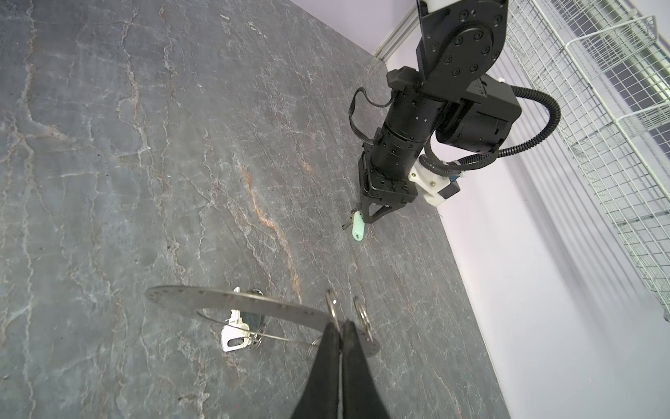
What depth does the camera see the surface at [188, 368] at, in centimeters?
Estimated at 20.0 centimeters.

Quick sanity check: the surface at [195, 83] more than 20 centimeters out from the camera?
yep

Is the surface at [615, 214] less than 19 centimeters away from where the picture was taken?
nope

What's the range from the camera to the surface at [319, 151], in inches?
15.9 inches, roughly.

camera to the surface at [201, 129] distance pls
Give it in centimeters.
Approximately 28.9 centimeters.

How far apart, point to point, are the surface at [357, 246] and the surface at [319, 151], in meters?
It's about 0.162 meters.

